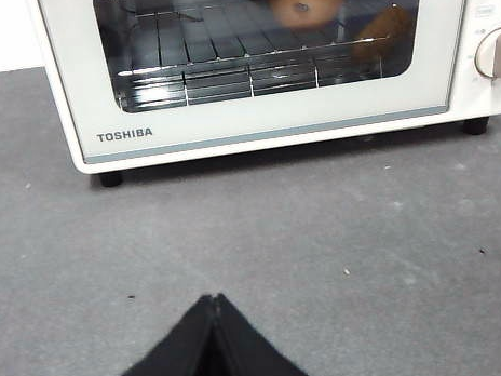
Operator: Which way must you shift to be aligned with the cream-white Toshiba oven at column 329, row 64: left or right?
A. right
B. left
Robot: A
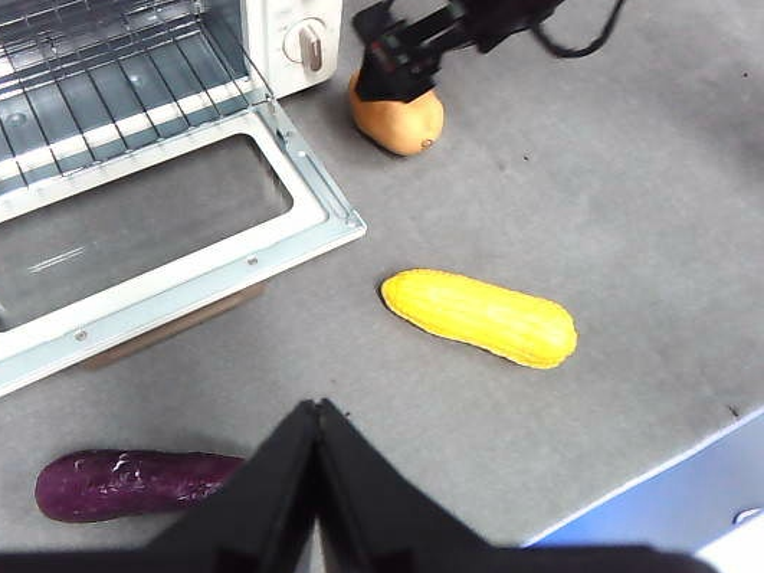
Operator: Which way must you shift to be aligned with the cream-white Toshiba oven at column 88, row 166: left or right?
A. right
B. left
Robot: B
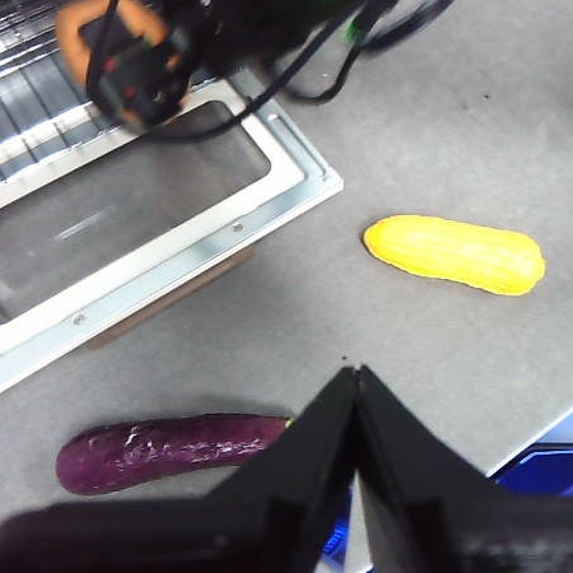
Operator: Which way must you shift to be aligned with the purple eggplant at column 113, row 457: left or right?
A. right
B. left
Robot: B
